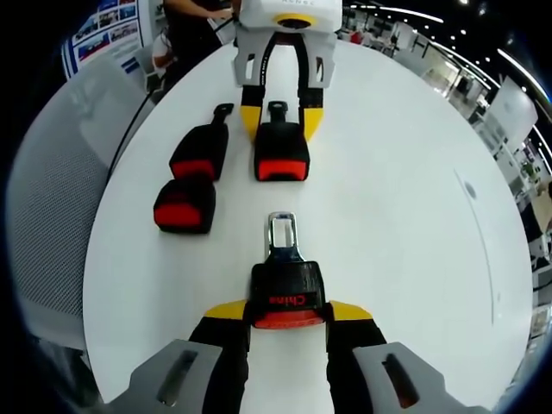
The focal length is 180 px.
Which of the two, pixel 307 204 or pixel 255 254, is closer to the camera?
pixel 255 254

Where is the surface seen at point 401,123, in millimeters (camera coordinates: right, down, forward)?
(234, -176, 270)

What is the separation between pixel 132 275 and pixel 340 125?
318mm

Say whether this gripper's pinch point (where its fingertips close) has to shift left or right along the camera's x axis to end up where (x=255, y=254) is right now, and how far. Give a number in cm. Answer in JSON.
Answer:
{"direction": "left", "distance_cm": 2.6}

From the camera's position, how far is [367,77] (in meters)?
0.389

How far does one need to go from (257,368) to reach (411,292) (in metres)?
0.156

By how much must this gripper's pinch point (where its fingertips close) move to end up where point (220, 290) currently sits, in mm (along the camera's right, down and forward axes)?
(-53, -1, 6)

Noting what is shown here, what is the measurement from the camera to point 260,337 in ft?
0.382

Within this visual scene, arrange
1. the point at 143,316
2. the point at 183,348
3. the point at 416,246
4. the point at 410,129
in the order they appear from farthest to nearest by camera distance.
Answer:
the point at 410,129 > the point at 416,246 > the point at 143,316 > the point at 183,348

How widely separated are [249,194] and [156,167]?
0.432 ft

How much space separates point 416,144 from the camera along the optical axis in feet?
0.799

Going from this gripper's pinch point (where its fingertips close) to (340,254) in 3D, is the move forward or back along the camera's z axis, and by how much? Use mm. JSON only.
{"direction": "forward", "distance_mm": 25}

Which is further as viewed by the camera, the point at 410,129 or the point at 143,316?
the point at 410,129

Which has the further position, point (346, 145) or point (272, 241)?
point (346, 145)

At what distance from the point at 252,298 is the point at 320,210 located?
3.94 inches

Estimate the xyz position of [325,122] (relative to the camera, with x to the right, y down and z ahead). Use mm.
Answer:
(63, -133, 237)

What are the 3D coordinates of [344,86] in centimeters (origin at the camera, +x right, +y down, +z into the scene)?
(13.8, -28.2, 31.7)

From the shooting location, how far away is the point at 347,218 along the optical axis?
6.58 inches

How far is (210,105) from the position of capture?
248mm

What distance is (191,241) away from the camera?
147mm

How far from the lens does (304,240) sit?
0.509ft

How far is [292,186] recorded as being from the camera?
0.180m

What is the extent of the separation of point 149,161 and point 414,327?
361 millimetres

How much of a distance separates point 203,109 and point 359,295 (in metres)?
0.324

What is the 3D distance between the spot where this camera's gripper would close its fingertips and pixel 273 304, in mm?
23

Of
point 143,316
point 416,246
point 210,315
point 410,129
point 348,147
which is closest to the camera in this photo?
point 210,315

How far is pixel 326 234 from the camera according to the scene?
15.9cm
